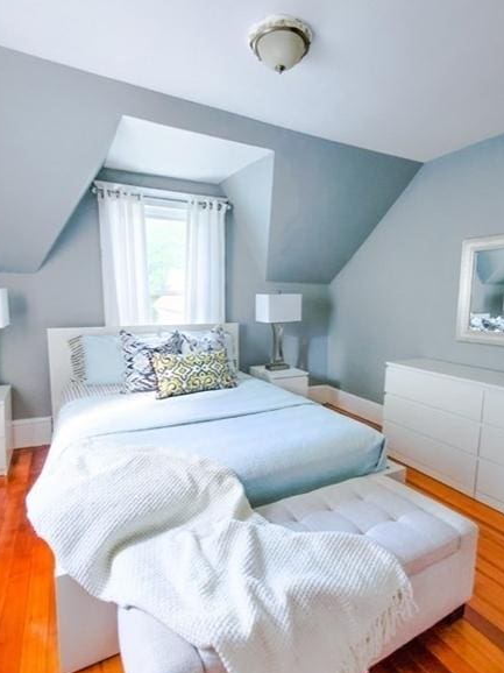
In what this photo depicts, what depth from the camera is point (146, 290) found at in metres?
3.30

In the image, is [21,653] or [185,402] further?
[185,402]

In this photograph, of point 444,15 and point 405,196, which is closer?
point 444,15

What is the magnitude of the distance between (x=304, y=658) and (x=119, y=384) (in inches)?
89.3

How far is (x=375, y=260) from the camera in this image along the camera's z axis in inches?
144

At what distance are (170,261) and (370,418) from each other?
245 centimetres

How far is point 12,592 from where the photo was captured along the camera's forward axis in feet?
5.26

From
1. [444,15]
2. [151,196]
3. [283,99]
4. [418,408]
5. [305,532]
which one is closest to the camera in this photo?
[305,532]

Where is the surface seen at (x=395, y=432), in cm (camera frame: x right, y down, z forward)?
(112, 75, 288)

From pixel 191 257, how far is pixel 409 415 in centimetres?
226

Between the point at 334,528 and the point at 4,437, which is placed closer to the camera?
the point at 334,528

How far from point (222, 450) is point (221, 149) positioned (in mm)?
2102

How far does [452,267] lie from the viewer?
9.54ft

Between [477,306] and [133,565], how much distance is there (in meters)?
2.71

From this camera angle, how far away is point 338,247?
12.3ft

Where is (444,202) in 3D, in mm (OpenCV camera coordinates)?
(1505, -1041, 2965)

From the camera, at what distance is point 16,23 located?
1.65 m

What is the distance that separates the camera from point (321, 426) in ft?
6.44

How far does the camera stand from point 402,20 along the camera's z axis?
5.03 feet

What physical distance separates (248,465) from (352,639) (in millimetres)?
724

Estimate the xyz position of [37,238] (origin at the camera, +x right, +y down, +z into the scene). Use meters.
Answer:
(-1.50, -0.68, 2.77)

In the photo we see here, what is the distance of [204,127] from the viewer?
2.37 meters

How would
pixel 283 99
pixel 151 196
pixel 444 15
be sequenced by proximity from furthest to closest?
pixel 151 196, pixel 283 99, pixel 444 15
